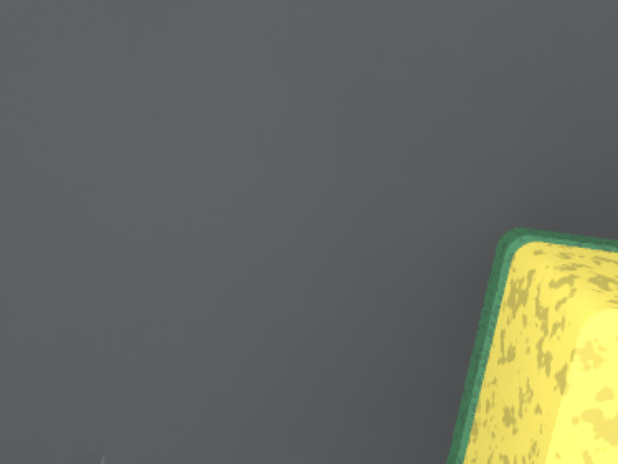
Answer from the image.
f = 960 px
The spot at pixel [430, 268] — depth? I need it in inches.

5.2 in

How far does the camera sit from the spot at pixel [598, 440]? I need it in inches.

4.0 in

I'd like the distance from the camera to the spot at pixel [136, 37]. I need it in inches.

4.7 in

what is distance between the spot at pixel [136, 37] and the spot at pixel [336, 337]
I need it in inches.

1.9 in

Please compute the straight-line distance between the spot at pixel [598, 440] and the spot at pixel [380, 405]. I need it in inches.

1.6 in

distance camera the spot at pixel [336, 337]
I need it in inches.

5.2 in

